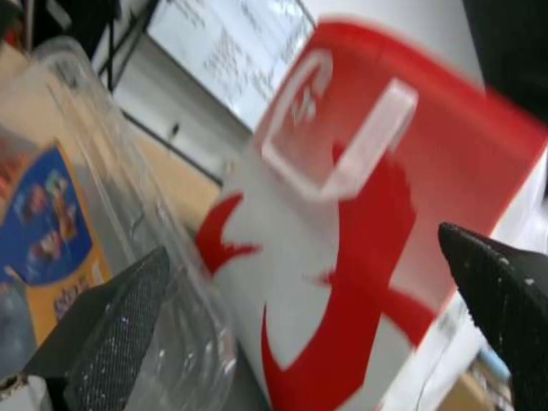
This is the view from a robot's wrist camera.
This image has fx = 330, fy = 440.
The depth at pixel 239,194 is forty-one centimetres.
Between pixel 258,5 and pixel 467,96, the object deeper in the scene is pixel 258,5.
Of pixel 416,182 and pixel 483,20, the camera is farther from pixel 483,20.
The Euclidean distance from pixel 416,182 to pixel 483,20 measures three hundred seventy-seven centimetres.
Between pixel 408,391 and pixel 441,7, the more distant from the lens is pixel 441,7.
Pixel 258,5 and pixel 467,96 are two hundred forty-four centimetres apart.
